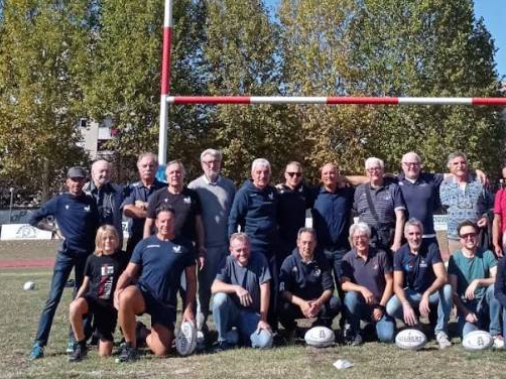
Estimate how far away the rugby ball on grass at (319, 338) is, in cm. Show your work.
Opposite edges: (303, 338), (335, 338)
Real size: about 25.9 cm
Size in pixels = 335 - 303 = 32 px
Focal length: about 660 px
Distance from the camera = focal length * real size / size in pixels = 660 * 25.9 / 32 = 534.2 cm
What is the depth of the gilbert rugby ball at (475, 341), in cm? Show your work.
Opposite edges: (462, 340), (492, 340)
Real size: about 24.2 cm
Size in pixels = 492 - 462 = 30 px
Distance from the camera = focal length * real size / size in pixels = 660 * 24.2 / 30 = 532.4 cm
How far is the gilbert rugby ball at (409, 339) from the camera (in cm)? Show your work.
Opposite edges: (394, 339), (426, 339)
Real size: about 25.6 cm
Size in pixels = 426 - 394 = 32 px
Distance from the camera = focal length * real size / size in pixels = 660 * 25.6 / 32 = 528.0 cm
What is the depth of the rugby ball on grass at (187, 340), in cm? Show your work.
Opposite edges: (187, 321), (185, 356)
Real size: about 27.7 cm
Size in pixels = sqrt((187 - 185)^2 + (356 - 321)^2) = 35 px
Distance from the camera = focal length * real size / size in pixels = 660 * 27.7 / 35 = 522.3 cm
